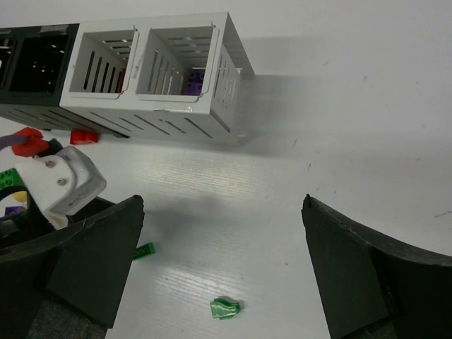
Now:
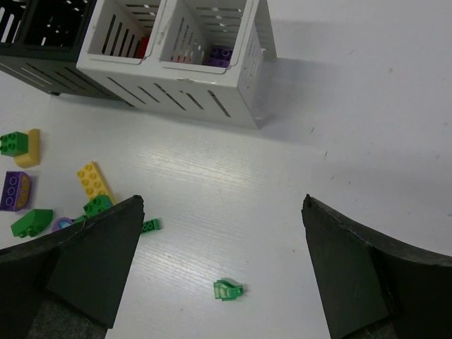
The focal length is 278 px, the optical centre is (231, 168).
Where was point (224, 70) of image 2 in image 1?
[197, 98]
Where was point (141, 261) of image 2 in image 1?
[140, 285]
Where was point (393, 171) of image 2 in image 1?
[376, 177]
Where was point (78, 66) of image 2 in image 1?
[61, 105]
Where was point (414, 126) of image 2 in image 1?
[393, 131]
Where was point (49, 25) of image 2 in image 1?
[34, 66]
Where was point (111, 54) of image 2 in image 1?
[93, 88]
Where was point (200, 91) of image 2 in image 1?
[177, 118]
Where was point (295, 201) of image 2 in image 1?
[284, 215]
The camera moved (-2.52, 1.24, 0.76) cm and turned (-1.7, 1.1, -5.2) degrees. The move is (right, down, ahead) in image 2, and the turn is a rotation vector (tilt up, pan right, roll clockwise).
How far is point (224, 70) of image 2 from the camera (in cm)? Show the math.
Match in image 1: (197, 98)
Lens distortion: small
With the camera's turn undone = (197, 98) rotated by (1.7, -1.1, 5.2) degrees = (198, 86)
Parallax in x = 198 − 224 = -26 px
Pixels from centre = 198 − 231 = -33 px
Depth = (focal length × move right − pixels from centre × move ahead) ÷ parallax = (278 × (-2.52) − (-33) × 0.76) ÷ (-26) = (-700.56 − (-25.08)) ÷ (-26) = -675.48 ÷ (-26) = 26.0 cm
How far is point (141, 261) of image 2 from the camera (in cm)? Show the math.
Match in image 1: (140, 285)
Lens distortion: small
With the camera's turn undone = (140, 285) rotated by (1.7, -1.1, 5.2) degrees = (125, 267)
Parallax in x = 125 − 141 = -16 px
Pixels from centre = 125 − 231 = -106 px
Depth = (focal length × move right − pixels from centre × move ahead) ÷ parallax = (278 × (-2.52) − (-106) × 0.76) ÷ (-16) = (-700.56 − (-80.56)) ÷ (-16) = -620 ÷ (-16) = 38.8 cm
